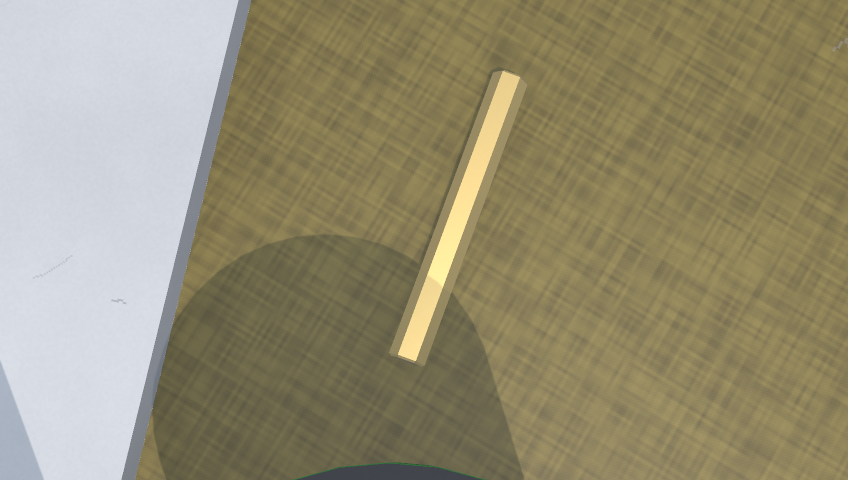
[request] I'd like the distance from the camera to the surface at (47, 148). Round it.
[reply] About 0.27 m
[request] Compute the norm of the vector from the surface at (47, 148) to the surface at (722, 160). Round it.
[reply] About 0.14 m
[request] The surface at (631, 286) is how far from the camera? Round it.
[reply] About 0.28 m
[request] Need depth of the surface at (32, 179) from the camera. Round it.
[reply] About 0.27 m
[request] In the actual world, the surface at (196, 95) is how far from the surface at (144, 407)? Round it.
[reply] About 0.06 m
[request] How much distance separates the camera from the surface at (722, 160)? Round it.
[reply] About 0.28 m
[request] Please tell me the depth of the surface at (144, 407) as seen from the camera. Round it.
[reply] About 0.27 m
